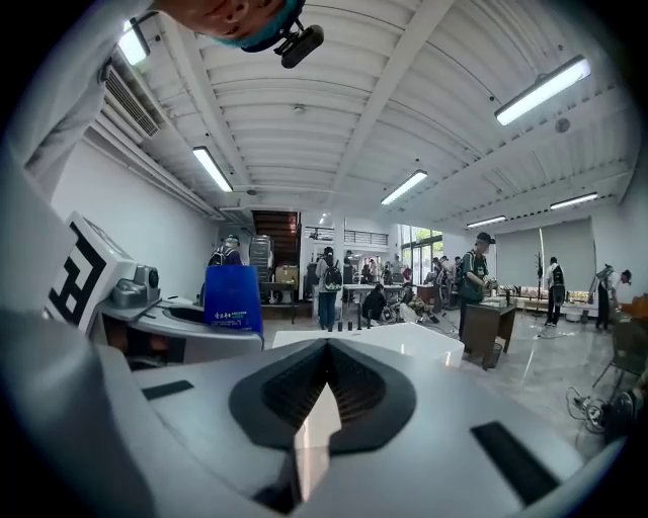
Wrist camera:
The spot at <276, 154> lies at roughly 206.0 centimeters from the camera.
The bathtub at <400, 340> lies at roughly 123.2 centimeters from the camera.
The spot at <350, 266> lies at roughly 418.4 centimeters from the camera.
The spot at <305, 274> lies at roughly 404.5 centimeters from the camera.
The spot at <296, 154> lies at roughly 208.3 centimeters from the camera.
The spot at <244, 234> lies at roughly 449.6 centimeters from the camera.
